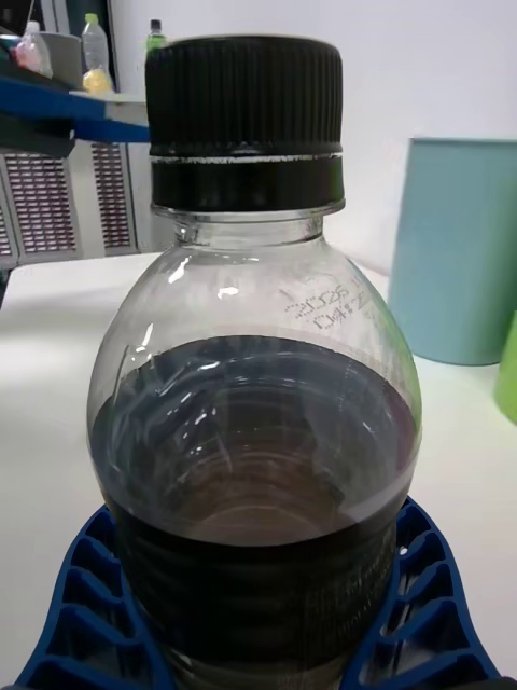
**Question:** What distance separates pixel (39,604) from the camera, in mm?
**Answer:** 218

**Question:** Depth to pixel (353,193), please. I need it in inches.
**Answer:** 31.2

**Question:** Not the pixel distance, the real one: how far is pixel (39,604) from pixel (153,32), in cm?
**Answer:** 149.3

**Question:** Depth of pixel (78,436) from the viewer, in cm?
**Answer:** 34.0

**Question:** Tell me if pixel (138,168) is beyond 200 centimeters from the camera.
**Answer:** yes

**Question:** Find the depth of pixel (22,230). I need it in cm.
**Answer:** 282.8

